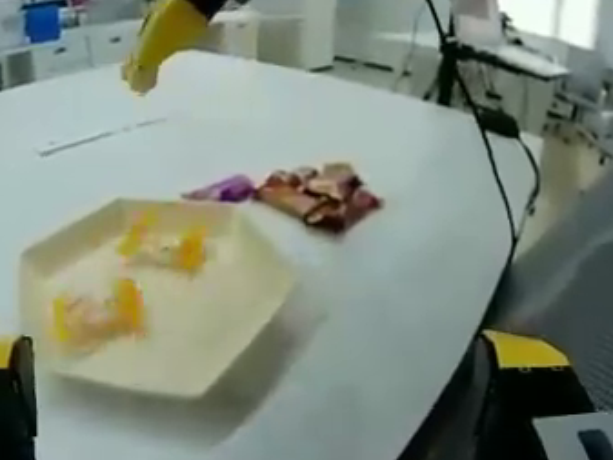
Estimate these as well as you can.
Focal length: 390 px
### Estimate how far from the lens point (350, 193) is.
Options: 132.3 centimetres | 42.0 centimetres | 74.6 centimetres | 23.7 centimetres
42.0 centimetres

### What's the depth to point (95, 271)?
Options: 28.8 centimetres | 42.9 centimetres
28.8 centimetres

### Say the depth of point (108, 417).
Options: 19.3 centimetres | 7.7 centimetres | 12.2 centimetres | 4.9 centimetres
19.3 centimetres

### camera to point (162, 453) distance pls
Options: 18.3 centimetres | 9.1 centimetres
18.3 centimetres

### Checking: how far is point (422, 53) from my camera right now?
Options: 98.2 centimetres | 48.5 centimetres | 198.6 centimetres | 401.9 centimetres
198.6 centimetres

### What distance separates point (190, 164) from the camera?
Options: 48.4 centimetres | 77.0 centimetres
48.4 centimetres

### What's the distance between point (350, 193) and point (95, 271)?
Options: 13.0 centimetres | 27.1 centimetres
27.1 centimetres

